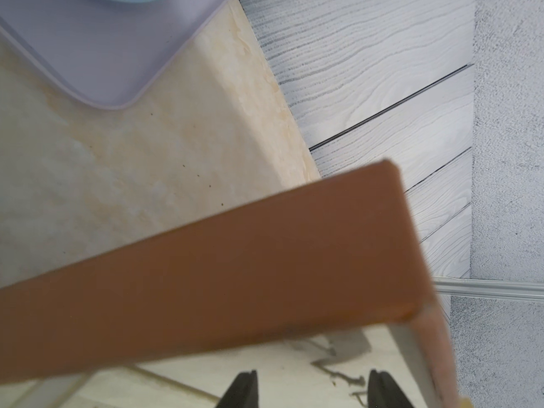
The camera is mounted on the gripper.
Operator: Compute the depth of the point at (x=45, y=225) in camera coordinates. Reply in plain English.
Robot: Looks like 18.5 centimetres.
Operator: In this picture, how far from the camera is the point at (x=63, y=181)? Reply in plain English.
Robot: Around 19.3 centimetres.
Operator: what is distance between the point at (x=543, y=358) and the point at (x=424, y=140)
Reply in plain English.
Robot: Roughly 51.7 centimetres in a straight line.
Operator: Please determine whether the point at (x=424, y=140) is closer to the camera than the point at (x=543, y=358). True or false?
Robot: true
